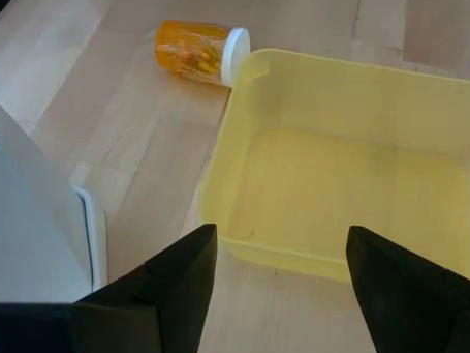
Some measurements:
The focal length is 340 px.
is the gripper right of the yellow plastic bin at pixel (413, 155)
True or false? False.
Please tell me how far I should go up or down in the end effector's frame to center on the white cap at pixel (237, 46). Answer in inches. 2.7 up
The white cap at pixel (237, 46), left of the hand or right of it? left
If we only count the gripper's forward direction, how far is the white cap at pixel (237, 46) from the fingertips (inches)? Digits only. 6.9
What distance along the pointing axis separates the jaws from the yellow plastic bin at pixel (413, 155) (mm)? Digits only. 153
